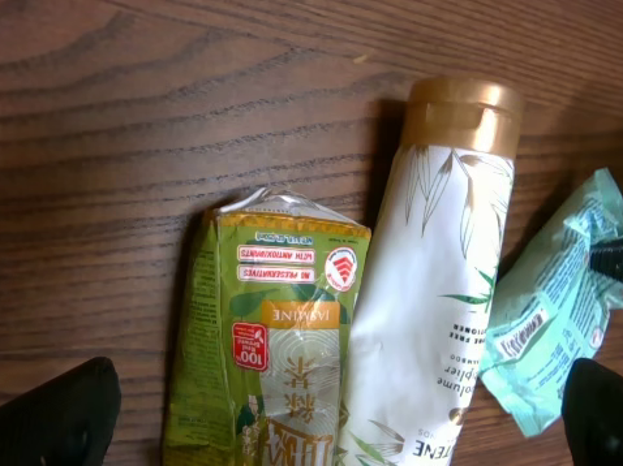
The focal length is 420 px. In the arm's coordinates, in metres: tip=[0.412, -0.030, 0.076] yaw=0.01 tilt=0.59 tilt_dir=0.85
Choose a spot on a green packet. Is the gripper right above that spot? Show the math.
Green packet: at (282, 249)
Spot straight below the gripper: (279, 338)
Error right in the image ≈ 0.001 m
Error up in the image ≈ 0.028 m
Image right, in the arm's axes = (cos(yaw), sin(yaw)) = (cos(0.01), sin(0.01)) = (1.000, 0.010)
Image up, in the arm's axes = (-sin(yaw), cos(yaw)) = (-0.010, 1.000)
Move = error right * image right + error up * image up = 0.001 * (1.000, 0.010) + 0.028 * (-0.010, 1.000) = (0.001, 0.028) m
New position = tip + move = (0.412, -0.030) + (0.001, 0.028) = (0.413, -0.002) m
Distance to move = sqrt(0.001^2 + 0.028^2) = 0.028 m
Lined up (within 0.02 m)? 0.028 >= 0.02, so no
